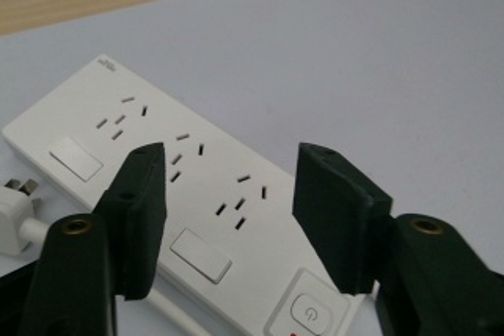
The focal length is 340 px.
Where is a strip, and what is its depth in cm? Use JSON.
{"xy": [204, 184], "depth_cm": 18.9}
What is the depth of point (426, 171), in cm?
23.3
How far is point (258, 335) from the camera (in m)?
0.153
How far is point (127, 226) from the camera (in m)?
0.076
